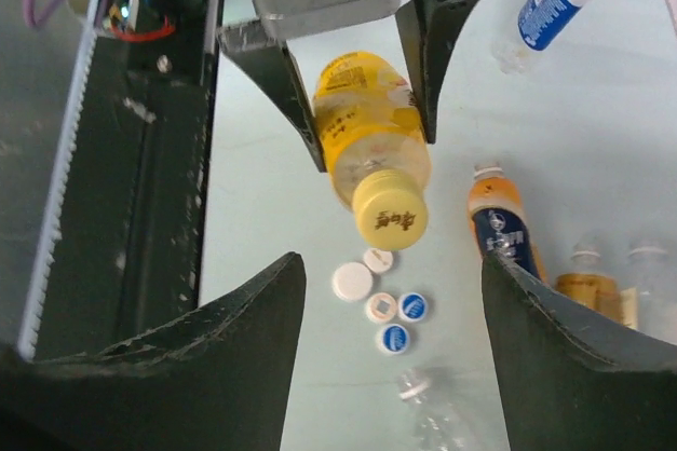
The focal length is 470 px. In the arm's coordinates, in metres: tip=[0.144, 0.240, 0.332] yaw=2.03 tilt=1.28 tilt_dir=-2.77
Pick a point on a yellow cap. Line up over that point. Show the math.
Yellow cap: pixel (388, 202)
Going straight down, the gripper lands at: (305, 348)
Offset right in the image: about 0.006 m
Offset up in the image: about 0.032 m
Image right, in the arm's axes = (cos(yaw), sin(yaw)) = (cos(2.03), sin(2.03)) = (-0.443, 0.896)
Image up, in the arm's axes = (-sin(yaw), cos(yaw)) = (-0.896, -0.443)
Move = offset right * image right + offset up * image up = 0.006 * (-0.443, 0.896) + 0.032 * (-0.896, -0.443) = (-0.031, -0.009) m
New position = tip + move = (0.144, 0.240) + (-0.031, -0.009) = (0.113, 0.231) m
Length of the move = sqrt((-0.031)^2 + (-0.009)^2) = 0.032 m
Lined up to begin with (within 0.02 m)? 0.032 >= 0.02, so no
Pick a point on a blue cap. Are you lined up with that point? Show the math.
Blue cap: pixel (414, 304)
Going straight down, the gripper lands at: (305, 348)
Offset right in the image: about 0.104 m
Offset up in the image: about 0.043 m
Image right, in the arm's axes = (cos(yaw), sin(yaw)) = (cos(2.03), sin(2.03)) = (-0.443, 0.896)
Image up, in the arm's axes = (-sin(yaw), cos(yaw)) = (-0.896, -0.443)
Move = offset right * image right + offset up * image up = 0.104 * (-0.443, 0.896) + 0.043 * (-0.896, -0.443) = (-0.085, 0.074) m
New position = tip + move = (0.144, 0.240) + (-0.085, 0.074) = (0.059, 0.314) m
Length of the move = sqrt((-0.085)^2 + 0.074^2) = 0.113 m
Lined up (within 0.02 m)? 0.113 >= 0.02, so no
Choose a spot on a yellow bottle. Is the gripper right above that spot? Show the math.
Yellow bottle: pixel (365, 112)
Going straight down, the gripper lands at: (305, 348)
Offset right in the image: about 0.003 m
Offset up in the image: about 0.097 m
Image right, in the arm's axes = (cos(yaw), sin(yaw)) = (cos(2.03), sin(2.03)) = (-0.443, 0.896)
Image up, in the arm's axes = (-sin(yaw), cos(yaw)) = (-0.896, -0.443)
Move = offset right * image right + offset up * image up = 0.003 * (-0.443, 0.896) + 0.097 * (-0.896, -0.443) = (-0.088, -0.040) m
New position = tip + move = (0.144, 0.240) + (-0.088, -0.040) = (0.056, 0.200) m
Length of the move = sqrt((-0.088)^2 + (-0.040)^2) = 0.097 m
Lined up (within 0.02 m)? 0.097 >= 0.02, so no
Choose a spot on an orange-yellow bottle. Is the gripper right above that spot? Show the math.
Orange-yellow bottle: pixel (496, 213)
Going straight down, the gripper lands at: (305, 348)
Offset right in the image: about 0.181 m
Offset up in the image: about 0.132 m
Image right, in the arm's axes = (cos(yaw), sin(yaw)) = (cos(2.03), sin(2.03)) = (-0.443, 0.896)
Image up, in the arm's axes = (-sin(yaw), cos(yaw)) = (-0.896, -0.443)
Move = offset right * image right + offset up * image up = 0.181 * (-0.443, 0.896) + 0.132 * (-0.896, -0.443) = (-0.198, 0.104) m
New position = tip + move = (0.144, 0.240) + (-0.198, 0.104) = (-0.054, 0.344) m
Length of the move = sqrt((-0.198)^2 + 0.104^2) = 0.224 m
Lined up (within 0.02 m)? 0.224 >= 0.02, so no
